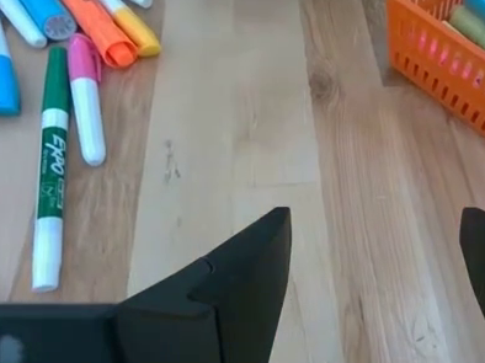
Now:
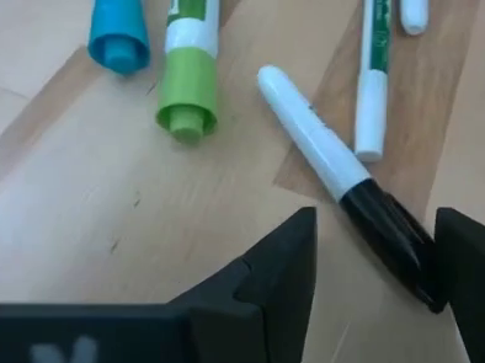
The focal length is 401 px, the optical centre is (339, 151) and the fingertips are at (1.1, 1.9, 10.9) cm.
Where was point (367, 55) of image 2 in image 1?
[37, 207]
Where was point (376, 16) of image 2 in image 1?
[42, 170]
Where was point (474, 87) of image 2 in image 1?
[152, 189]
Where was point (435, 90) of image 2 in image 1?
[122, 202]
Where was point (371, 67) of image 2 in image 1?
[38, 216]
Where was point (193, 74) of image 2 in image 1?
out of view
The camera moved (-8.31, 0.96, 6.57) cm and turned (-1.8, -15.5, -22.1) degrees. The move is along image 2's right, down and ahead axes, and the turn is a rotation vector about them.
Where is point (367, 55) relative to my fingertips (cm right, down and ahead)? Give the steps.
Same point in image 1: (37, 207)
Lens distortion: small
Corrected for the turn = (37, 207) rotated by (1.8, 15.5, 22.1) degrees = (182, 105)
Parallax in x = 182 - 367 = -185 px
Pixels from centre = 182 - 339 = -157 px
Depth = (focal length * move right - pixels from centre * move ahead) / parallax = (401 * (-8.31) - (-157) * 6.57) / (-185) = (-3332.31 - (-1031.49)) / (-185) = -2300.82 / (-185) = 12.4 cm
Right of the camera = (x - centre x) * depth / focal length = (367 - 339) * 12.4 / 401 = 0.9 cm
Down from the camera = (y - centre y) * depth / focal length = (55 - 151) * 12.4 / 401 = -3.0 cm
From the fingertips = (right, down, depth) - fingertips = (0.9, -3.0, 12.4) - (1.1, 1.9, 10.9) = (-0.2, -4.9, 1.5) cm
Would the fingertips close on that exact spot? no
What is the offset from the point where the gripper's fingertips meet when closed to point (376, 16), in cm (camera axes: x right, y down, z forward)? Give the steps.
Same point in image 1: (42, 170)
Lens distortion: small
Corrected for the turn = (42, 170) rotated by (1.8, 15.5, 22.1) degrees = (196, 77)
Parallax in x = 196 - 376 = -180 px
Pixels from centre = 196 - 339 = -143 px
Depth = (focal length * move right - pixels from centre * move ahead) / parallax = (401 * (-8.31) - (-143) * 6.57) / (-180) = (-3332.31 - (-939.51)) / (-180) = -2392.8 / (-180) = 13.3 cm
Right of the camera = (x - centre x) * depth / focal length = (376 - 339) * 13.3 / 401 = 1.2 cm
Down from the camera = (y - centre y) * depth / focal length = (16 - 151) * 13.3 / 401 = -4.5 cm
From the fingertips = (right, down, depth) - fingertips = (1.2, -4.5, 13.3) - (1.1, 1.9, 10.9) = (0.1, -6.4, 2.4) cm
Would the fingertips close on that exact spot? no
